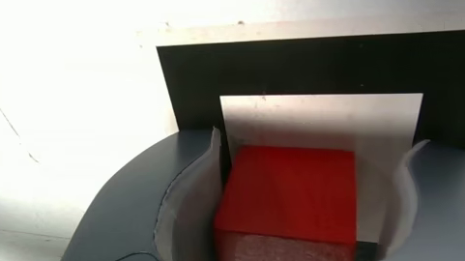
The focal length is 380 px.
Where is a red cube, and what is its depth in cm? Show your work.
Position in the image: (286, 217)
Edges: (216, 214), (356, 212)
Apparent span = √((356 − 216)² + (214 − 212)²) = 140 px
True span ≈ 4.0 cm
Depth = focal length × true span ÷ apparent span = 380 × 4.0 ÷ 140 = 10.9 cm
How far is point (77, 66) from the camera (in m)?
0.133
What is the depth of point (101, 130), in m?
0.151
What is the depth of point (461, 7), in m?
0.092
